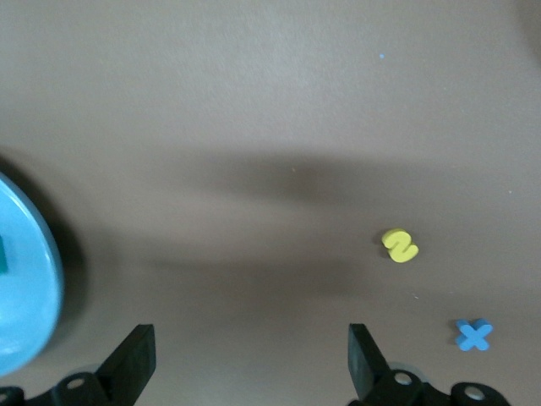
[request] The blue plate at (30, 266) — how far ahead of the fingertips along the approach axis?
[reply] 9.2 centimeters.
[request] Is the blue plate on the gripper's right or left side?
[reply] Left.
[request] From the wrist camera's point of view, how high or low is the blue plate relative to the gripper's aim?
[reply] 0.7 centimeters up.
